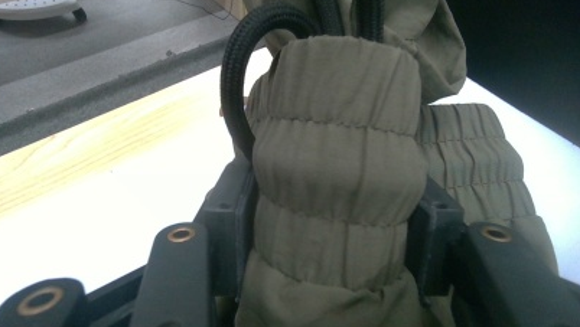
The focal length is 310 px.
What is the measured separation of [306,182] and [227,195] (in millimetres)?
25

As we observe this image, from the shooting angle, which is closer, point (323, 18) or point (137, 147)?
point (323, 18)

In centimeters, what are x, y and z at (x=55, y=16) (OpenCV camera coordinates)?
(-110.0, -69.1, 143.6)

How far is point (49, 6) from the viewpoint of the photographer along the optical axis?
130.7cm

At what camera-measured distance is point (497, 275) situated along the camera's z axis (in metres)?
0.059

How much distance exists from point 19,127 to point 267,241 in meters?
1.373

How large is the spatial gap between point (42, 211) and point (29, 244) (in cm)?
2.9

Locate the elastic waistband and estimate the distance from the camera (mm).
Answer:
[338,177], 65 mm

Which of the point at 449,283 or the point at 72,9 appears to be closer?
the point at 449,283

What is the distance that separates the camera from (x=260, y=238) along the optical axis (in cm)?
7.7

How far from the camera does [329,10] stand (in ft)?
0.274

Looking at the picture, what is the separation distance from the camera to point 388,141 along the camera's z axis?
0.226 ft

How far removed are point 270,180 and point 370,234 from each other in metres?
0.025

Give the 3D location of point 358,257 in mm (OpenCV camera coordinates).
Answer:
(15, 21, 69)

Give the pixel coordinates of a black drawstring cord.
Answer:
(235, 69)

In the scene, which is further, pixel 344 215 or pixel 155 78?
pixel 155 78

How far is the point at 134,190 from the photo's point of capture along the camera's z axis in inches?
10.58

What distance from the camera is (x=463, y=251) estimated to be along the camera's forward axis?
7.0cm

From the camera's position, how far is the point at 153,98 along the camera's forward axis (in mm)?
361
